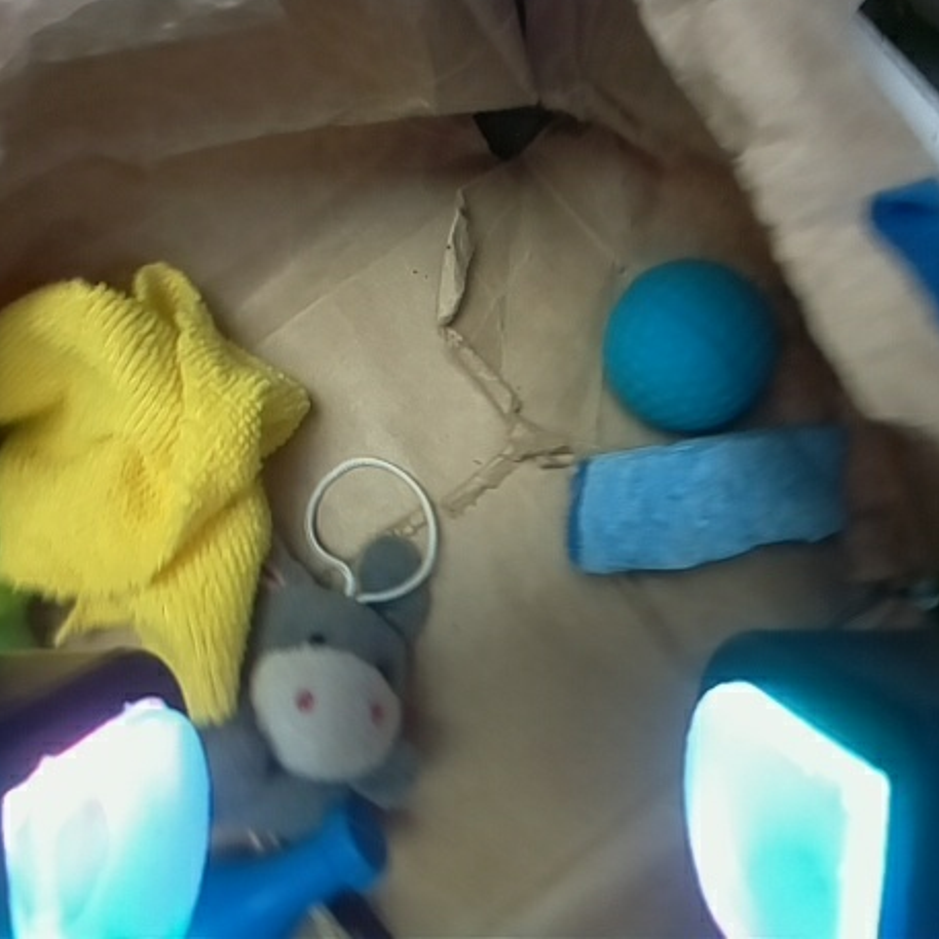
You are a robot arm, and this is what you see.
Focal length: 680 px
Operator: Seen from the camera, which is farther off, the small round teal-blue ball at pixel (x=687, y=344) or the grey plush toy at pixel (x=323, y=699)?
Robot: The small round teal-blue ball
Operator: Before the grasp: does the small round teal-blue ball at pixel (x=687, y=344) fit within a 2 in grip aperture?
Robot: Yes
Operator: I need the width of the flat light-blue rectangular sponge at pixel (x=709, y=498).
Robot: 1.1 in
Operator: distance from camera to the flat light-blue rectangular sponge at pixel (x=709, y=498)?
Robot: 5.9 in
